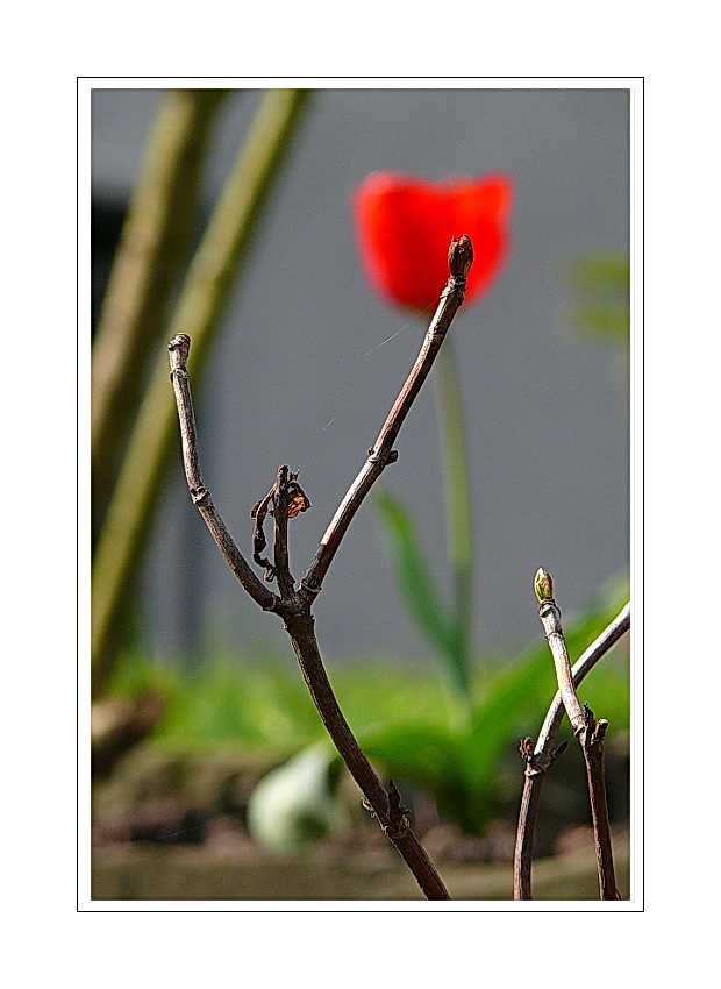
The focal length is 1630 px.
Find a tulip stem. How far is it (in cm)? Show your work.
Location: (457, 511)
Opposite edges: (450, 340), (468, 696)
Span in pixels = √((468 - 450)² + (696 - 340)²) = 356 px
Actual span ≈ 18.5 cm
Depth = focal length · actual span / span in pixels = 1630 · 18.5 / 356 = 84.7 cm
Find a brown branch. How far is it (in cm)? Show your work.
Location: (394, 417)
Opposite edges: (307, 598), (471, 246)
Span in pixels = √((471 - 307)² + (598 - 246)²) = 388 px
Actual span ≈ 12.5 cm
Depth = focal length · actual span / span in pixels = 1630 · 12.5 / 388 = 52.5 cm
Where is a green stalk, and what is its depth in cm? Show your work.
Location: (157, 392)
Opposite edges: (97, 695), (278, 90)
Span in pixels = √((278 - 97)² + (695 - 90)²) = 631 px
Actual span ≈ 34.4 cm
Depth = focal length · actual span / span in pixels = 1630 · 34.4 / 631 = 88.9 cm
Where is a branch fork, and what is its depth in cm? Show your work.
Location: (326, 556)
Opposite edges: (428, 896), (451, 240)
Span in pixels = √((451 - 428)² + (896 - 240)²) = 656 px
Actual span ≈ 21.1 cm
Depth = focal length · actual span / span in pixels = 1630 · 21.1 / 656 = 52.4 cm
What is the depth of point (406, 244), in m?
0.759
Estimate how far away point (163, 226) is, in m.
0.882
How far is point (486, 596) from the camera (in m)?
0.841
